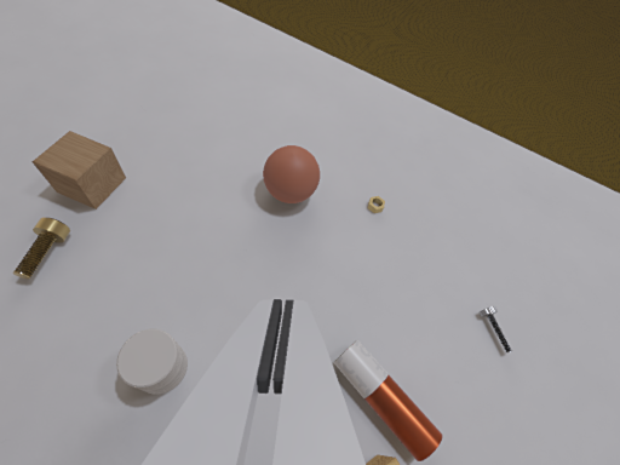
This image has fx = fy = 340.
Distance from the jaw tips to the bolt at (495, 326) along the approach axis (inches)? Use a full sentence. Projected onto the approach axis, the distance from the fingertips to the bolt at (495, 326) comes to 4.6 inches.
For the gripper to line up with the bolt at (495, 326), what vertical move in the gripper's own frame is needed (inches)? Use a full sentence. In the gripper frame, the vertical correction needed to align with the bolt at (495, 326) is 4.0 inches down.
left/right distance from the fingertips to the battery at (389, 401)
In inches, please. Use a full sentence. The left-right offset of the battery at (389, 401) with respect to the end effector is 2.0 inches to the right.
In this picture, the bolt at (495, 326) is left of the gripper or right? Use a full sentence. Relative to the gripper, the bolt at (495, 326) is on the right.
Horizontal and vertical move so the jaws point at the cylinder at (151, 361) (inches)? Use a full sentence. Lining up the fingers on the cylinder at (151, 361) means moving them 3.0 inches to the left and 3.0 inches down.
Along the gripper's forward direction, how far do the fingertips have left to the ball at (291, 173) (inches)? Use a full sentence. The approach-axis offset between the TCP and the ball at (291, 173) is 6.4 inches.
What is the distance that the fingertips are from the nut at (378, 201) (inches)? Use a full sentence. The Euclidean distance from the gripper fingertips to the nut at (378, 201) is 8.3 inches.
